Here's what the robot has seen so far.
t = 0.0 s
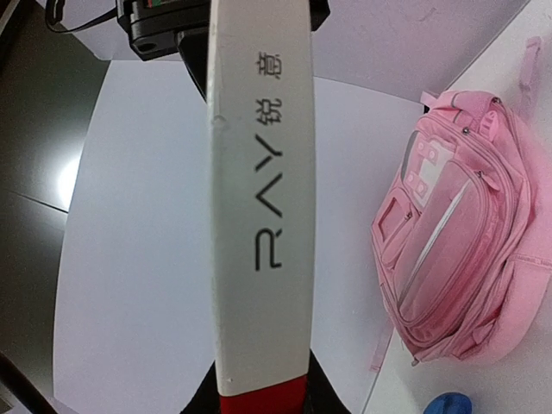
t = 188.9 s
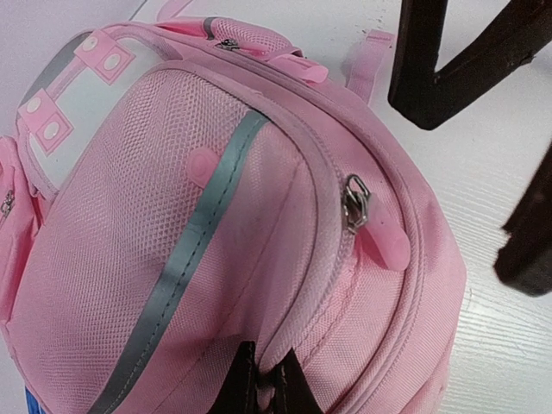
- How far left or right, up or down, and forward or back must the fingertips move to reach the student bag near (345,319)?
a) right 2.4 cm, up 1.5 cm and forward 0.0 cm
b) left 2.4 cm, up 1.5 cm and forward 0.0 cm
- a)
